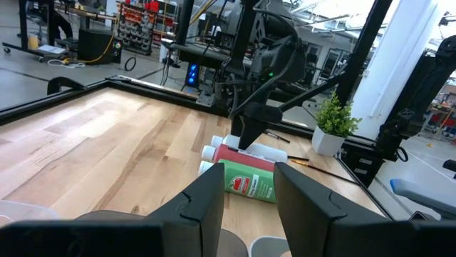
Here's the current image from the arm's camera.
How far forward must the end effector still travel before its fingertips draw level with the green bottle at <249, 180>?
Answer: The gripper's remaining advance to be level with the green bottle at <249, 180> is 22.2 cm.
The gripper needs to line up with the white cap at <208, 152>; what side-to-side move does that take?
Answer: Measured left/right from the fingertips, the white cap at <208, 152> sits 5.3 cm to the left.
What's the approach distance from the fingertips to the white cap at <208, 152>?
Answer: Moving straight along its axis, the tool tip reaches the level of the white cap at <208, 152> after 30.5 cm.
